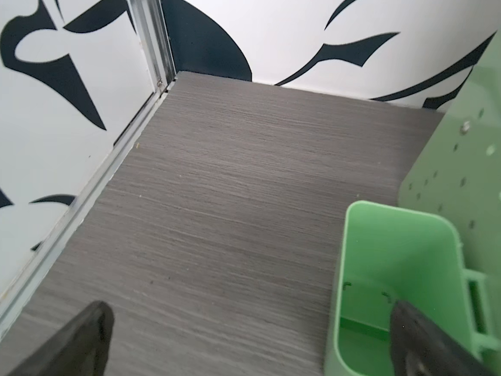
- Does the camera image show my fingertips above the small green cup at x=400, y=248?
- No.
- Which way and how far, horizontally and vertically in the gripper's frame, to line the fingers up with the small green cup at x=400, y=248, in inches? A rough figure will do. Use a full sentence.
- The alignment correction needed for the small green cup at x=400, y=248 in the tool frame is 4 in to the right and 2 in down.
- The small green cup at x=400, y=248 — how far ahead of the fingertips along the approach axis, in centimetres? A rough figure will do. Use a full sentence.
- For the fingertips to be even with the small green cup at x=400, y=248, the arm must advance 9 cm.
